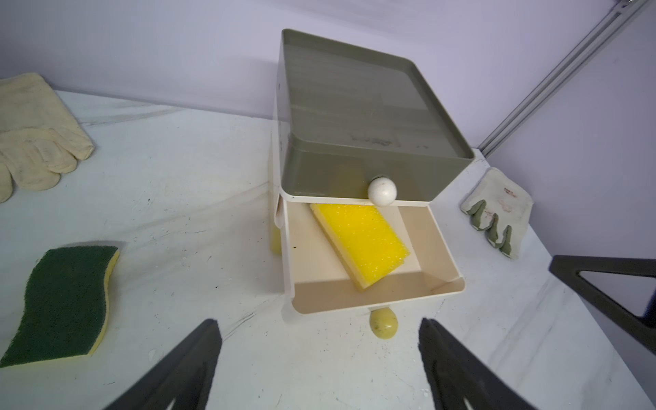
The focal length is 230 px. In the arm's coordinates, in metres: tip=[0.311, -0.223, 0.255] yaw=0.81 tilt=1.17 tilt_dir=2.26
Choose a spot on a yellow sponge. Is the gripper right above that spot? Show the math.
Yellow sponge: at (361, 240)
Where the gripper would land: (268, 378)
Offset right in the picture ≈ 0.077 m
Offset up in the picture ≈ 0.115 m
Picture right, in the arm's axes = (cos(yaw), sin(yaw)) = (cos(0.81), sin(0.81)) = (0.689, 0.724)
Picture up, in the arm's axes = (-sin(yaw), cos(yaw)) = (-0.724, 0.689)
Move = offset right * picture right + offset up * picture up = 0.077 * (0.689, 0.724) + 0.115 * (-0.724, 0.689) = (-0.030, 0.135) m
Target = tip + move = (0.311, -0.223) + (-0.030, 0.135) = (0.281, -0.088) m
Length of the move = sqrt((-0.030)^2 + 0.135^2) = 0.138 m
Lined up (within 0.02 m)? 0.138 >= 0.02, so no
